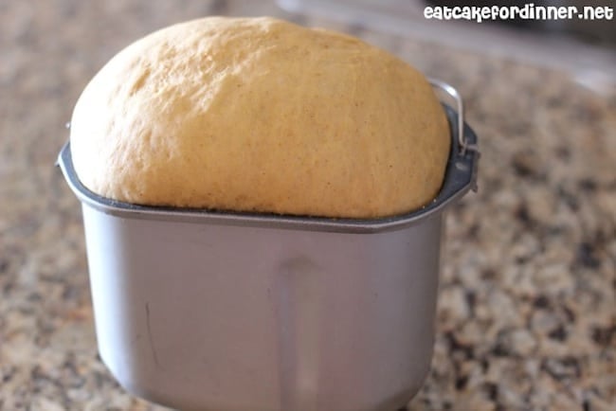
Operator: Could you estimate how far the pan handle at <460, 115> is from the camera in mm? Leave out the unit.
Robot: 624
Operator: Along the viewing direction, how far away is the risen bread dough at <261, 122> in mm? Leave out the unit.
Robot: 575
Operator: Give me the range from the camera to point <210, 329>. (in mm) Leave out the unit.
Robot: 603
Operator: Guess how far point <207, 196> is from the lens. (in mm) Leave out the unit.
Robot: 573
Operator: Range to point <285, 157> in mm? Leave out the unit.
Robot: 571
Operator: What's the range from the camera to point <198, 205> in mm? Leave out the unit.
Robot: 575
